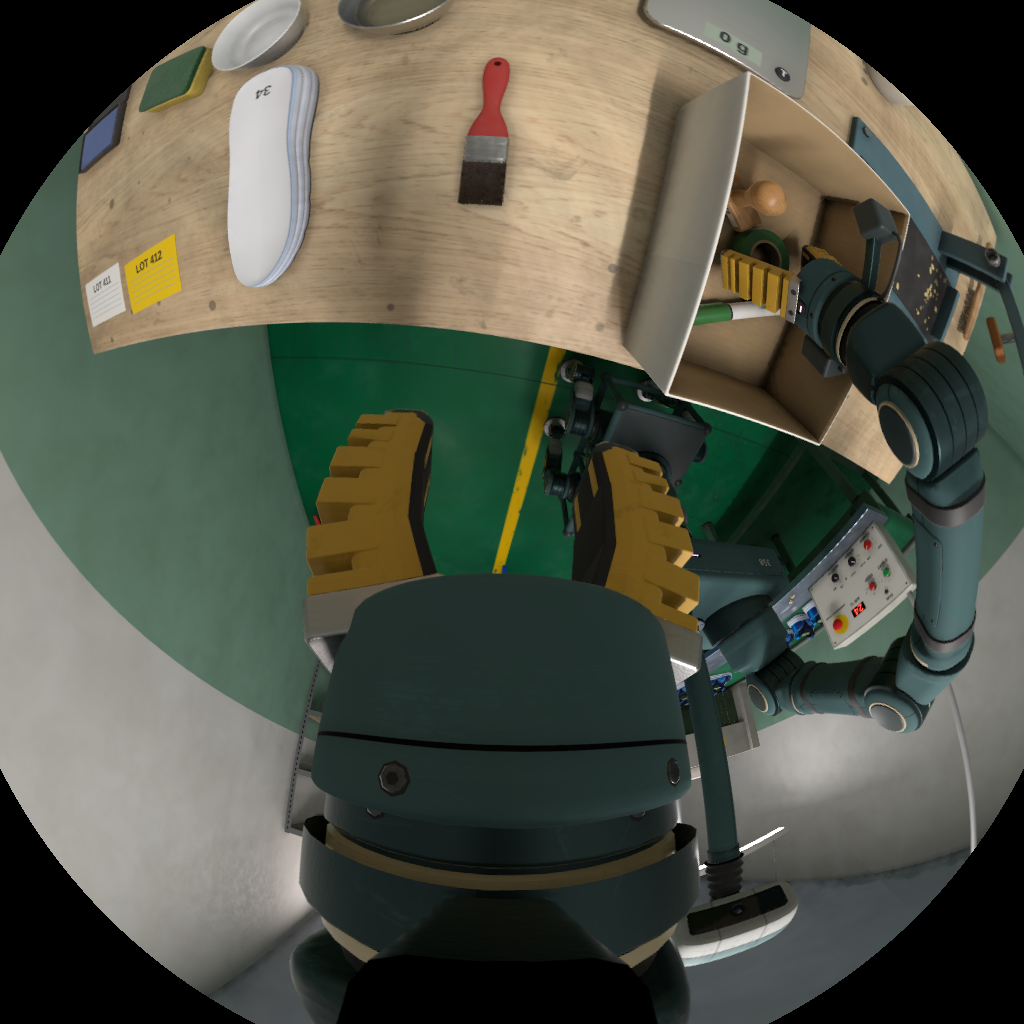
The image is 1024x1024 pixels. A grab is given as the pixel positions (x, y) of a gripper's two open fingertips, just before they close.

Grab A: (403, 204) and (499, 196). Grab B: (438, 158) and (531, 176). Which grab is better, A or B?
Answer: B

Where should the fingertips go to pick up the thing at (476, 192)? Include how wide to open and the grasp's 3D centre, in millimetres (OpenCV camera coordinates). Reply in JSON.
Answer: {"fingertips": [[453, 127], [523, 128]], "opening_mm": 57, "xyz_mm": [-19, -311, 152]}

